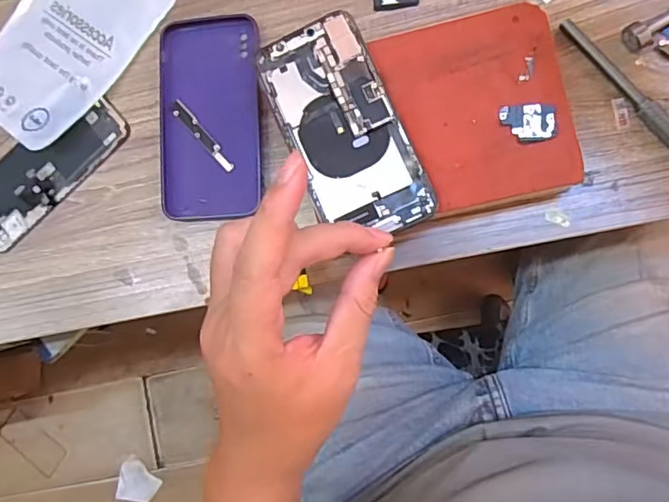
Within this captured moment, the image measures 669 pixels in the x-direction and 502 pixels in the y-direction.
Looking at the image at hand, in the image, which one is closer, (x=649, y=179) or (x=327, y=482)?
(x=649, y=179)

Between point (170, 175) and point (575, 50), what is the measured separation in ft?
0.94

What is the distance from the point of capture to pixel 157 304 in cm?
39.7

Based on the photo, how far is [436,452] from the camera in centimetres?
47.1

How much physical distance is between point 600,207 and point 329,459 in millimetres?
314

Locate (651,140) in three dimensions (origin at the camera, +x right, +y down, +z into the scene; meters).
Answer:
(0.201, -0.071, 0.351)

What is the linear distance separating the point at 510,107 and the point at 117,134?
0.903ft

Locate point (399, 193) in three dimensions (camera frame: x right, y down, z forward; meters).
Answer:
(0.039, -0.035, 0.336)

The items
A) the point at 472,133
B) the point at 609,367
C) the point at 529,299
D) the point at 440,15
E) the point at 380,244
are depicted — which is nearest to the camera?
the point at 380,244

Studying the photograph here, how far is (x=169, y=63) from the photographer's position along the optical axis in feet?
1.30

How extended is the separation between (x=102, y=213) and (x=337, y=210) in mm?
186

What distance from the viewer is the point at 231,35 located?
15.51 inches

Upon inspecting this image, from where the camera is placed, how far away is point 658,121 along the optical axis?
1.123 feet

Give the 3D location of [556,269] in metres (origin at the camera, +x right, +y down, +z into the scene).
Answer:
(0.219, 0.018, 0.552)

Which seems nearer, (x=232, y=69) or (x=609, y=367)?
(x=232, y=69)

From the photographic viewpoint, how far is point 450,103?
0.33m

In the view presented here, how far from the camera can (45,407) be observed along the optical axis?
118.1 cm

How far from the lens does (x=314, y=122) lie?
13.57 inches

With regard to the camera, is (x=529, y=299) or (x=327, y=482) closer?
(x=327, y=482)

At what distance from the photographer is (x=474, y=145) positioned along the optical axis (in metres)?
0.33

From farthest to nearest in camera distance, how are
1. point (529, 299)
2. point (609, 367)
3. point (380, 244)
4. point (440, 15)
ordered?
point (529, 299), point (609, 367), point (440, 15), point (380, 244)

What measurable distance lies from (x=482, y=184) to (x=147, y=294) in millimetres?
243

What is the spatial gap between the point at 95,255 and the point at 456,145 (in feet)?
0.88
